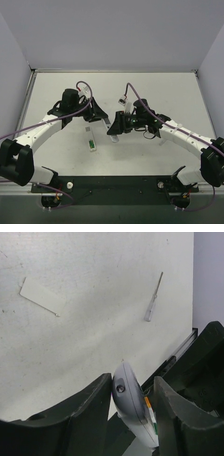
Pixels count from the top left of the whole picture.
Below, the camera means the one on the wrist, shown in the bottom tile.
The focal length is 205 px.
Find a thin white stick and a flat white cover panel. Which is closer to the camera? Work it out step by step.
Thin white stick: at (152, 299), depth ≈ 48.8 cm
Flat white cover panel: at (39, 296), depth ≈ 25.3 cm
Comparison: 25.3 < 48.8
Closer: flat white cover panel
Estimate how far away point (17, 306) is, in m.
0.236
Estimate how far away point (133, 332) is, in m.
0.449
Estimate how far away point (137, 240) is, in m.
0.397
